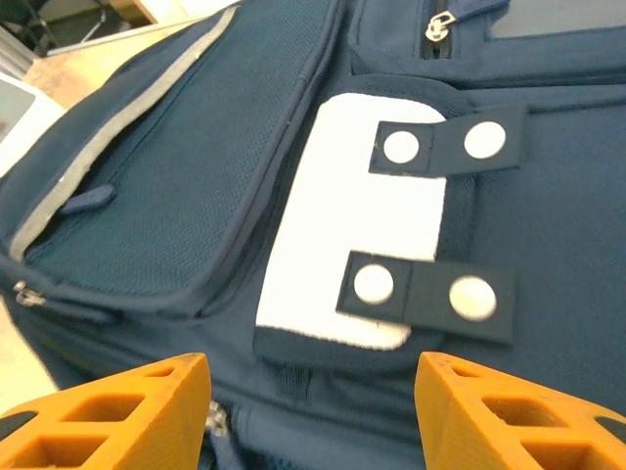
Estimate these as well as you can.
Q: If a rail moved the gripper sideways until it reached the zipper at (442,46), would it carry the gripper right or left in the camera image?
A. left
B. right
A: B
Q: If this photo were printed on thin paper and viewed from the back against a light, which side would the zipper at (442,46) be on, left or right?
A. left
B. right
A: A
